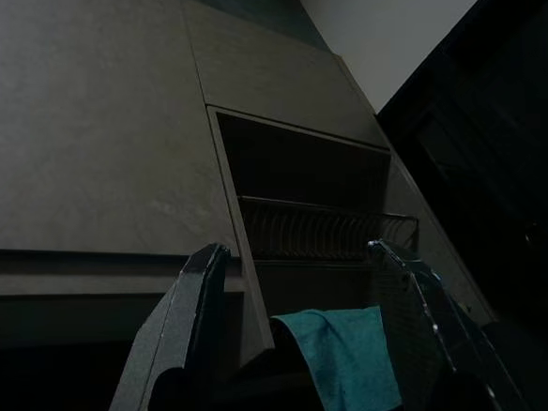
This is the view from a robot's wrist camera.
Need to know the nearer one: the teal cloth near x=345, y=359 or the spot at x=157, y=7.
I'd say the teal cloth near x=345, y=359.

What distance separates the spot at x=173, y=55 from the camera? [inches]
33.1 inches, roughly.

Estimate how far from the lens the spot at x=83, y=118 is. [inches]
It's 23.5 inches away.

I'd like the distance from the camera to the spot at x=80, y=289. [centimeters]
That's 44.8 centimeters.

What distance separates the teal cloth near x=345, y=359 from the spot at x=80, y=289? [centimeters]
approx 40.0 centimeters

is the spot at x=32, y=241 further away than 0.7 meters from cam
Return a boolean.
False

